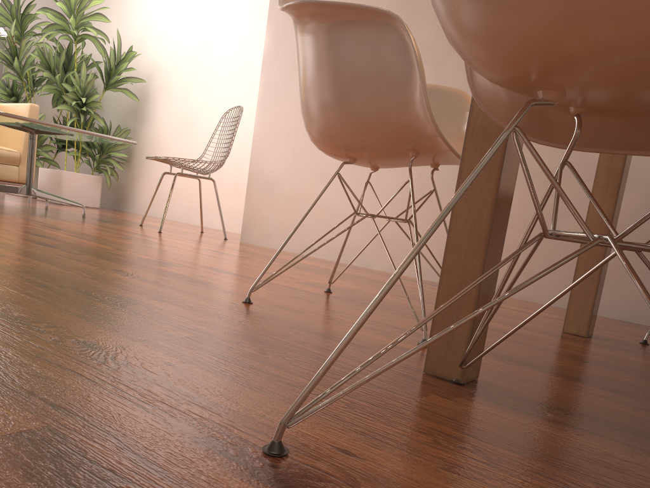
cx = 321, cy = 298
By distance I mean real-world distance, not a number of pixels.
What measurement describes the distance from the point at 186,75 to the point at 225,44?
53 centimetres

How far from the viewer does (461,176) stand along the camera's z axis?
959 millimetres

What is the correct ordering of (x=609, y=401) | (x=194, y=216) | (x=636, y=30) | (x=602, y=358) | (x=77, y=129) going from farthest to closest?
(x=194, y=216) → (x=77, y=129) → (x=602, y=358) → (x=609, y=401) → (x=636, y=30)

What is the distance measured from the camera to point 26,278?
4.44ft

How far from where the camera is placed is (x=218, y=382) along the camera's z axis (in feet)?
2.60

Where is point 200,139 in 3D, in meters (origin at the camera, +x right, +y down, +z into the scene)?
(-1.06, -1.41, 4.97)

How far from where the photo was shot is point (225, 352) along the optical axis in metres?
0.96

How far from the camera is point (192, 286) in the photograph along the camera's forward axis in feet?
5.23

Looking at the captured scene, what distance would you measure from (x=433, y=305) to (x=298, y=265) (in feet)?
2.93

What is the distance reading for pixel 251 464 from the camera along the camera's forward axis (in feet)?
1.83

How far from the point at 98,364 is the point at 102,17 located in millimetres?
5053

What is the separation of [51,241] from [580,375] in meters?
1.94

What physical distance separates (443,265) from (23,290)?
0.89 meters

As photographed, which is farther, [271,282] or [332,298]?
[271,282]

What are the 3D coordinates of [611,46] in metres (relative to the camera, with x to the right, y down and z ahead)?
(0.23, -0.20, 0.45)

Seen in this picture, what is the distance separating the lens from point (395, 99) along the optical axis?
4.10ft

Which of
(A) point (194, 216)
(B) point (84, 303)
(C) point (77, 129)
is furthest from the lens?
(A) point (194, 216)

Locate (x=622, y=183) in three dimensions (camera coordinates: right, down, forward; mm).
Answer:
(900, -341, 1672)

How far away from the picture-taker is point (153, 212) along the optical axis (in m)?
5.42

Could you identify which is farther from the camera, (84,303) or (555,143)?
(84,303)

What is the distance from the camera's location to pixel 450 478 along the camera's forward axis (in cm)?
59

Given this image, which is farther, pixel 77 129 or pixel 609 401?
pixel 77 129

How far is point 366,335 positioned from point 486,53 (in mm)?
805
